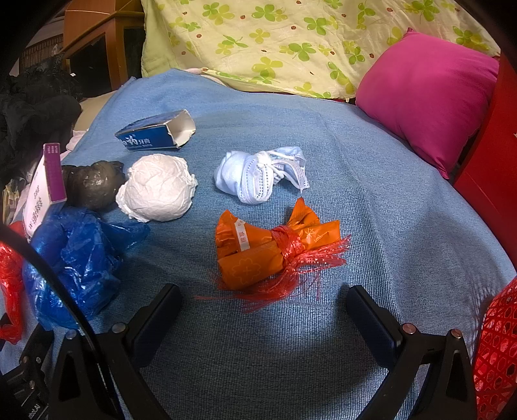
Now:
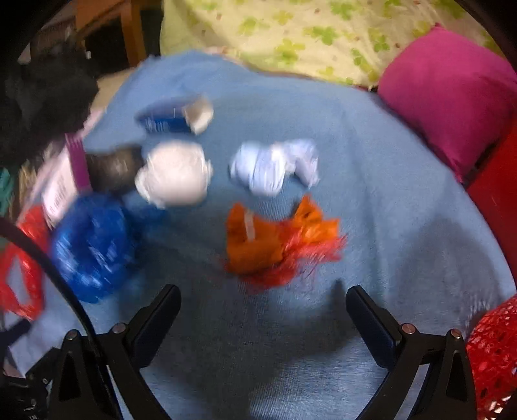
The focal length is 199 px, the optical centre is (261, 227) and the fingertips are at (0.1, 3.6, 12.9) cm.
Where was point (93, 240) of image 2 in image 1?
[70, 257]
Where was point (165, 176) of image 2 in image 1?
[148, 188]
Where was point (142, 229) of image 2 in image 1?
[123, 247]
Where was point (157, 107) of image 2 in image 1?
[139, 124]
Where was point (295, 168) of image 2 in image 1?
[283, 174]
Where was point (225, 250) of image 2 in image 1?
[215, 265]
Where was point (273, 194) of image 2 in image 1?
[263, 201]
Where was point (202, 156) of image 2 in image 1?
[185, 168]
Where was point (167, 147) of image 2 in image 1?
[150, 158]
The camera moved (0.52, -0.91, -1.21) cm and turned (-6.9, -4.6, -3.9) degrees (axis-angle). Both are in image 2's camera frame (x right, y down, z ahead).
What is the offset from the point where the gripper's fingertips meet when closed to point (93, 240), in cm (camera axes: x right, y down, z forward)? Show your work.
Same point in image 1: (70, 257)
Lens distortion: noticeable, but triangulation still works here
With the camera's turn undone = (70, 257) rotated by (6.9, 4.6, 3.9) degrees = (99, 220)
Shift in y = 220 − 240 = -20 px
Pixels from centre = 220 − 227 = -7 px
Depth = (focal length × move down − pixels from centre × move ahead) ÷ shift = (199 × (-0.91) − (-7) × (-1.21)) ÷ (-20) = (-181.09 − 8.47) ÷ (-20) = -189.56 ÷ (-20) = 9.5 cm
Right of the camera ≈ -11.0 cm
Down from the camera ≈ 0.8 cm
From the fingertips = (right, down, depth) − fingertips = (-11.0, 0.8, 9.5) − (0.1, 3.6, 12.9) = (-11.1, -2.8, -3.4) cm
Between the fingers? no
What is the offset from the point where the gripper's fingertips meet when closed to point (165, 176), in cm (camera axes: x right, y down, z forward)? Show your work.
Same point in image 1: (148, 188)
Lens distortion: noticeable, but triangulation still works here
With the camera's turn undone = (148, 188) rotated by (6.9, 4.6, 3.9) degrees = (169, 157)
Shift in y = 157 − 176 = -19 px
Pixels from centre = 157 − 227 = -70 px
Depth = (focal length × move down − pixels from centre × move ahead) ÷ shift = (199 × (-0.91) − (-70) × (-1.21)) ÷ (-19) = (-181.09 − 84.7) ÷ (-19) = -265.79 ÷ (-19) = 14.0 cm
Right of the camera ≈ -7.5 cm
Down from the camera ≈ -4.0 cm
From the fingertips = (right, down, depth) − fingertips = (-7.5, -4.0, 14.0) − (0.1, 3.6, 12.9) = (-7.6, -7.6, 1.1) cm
Between the fingers? no
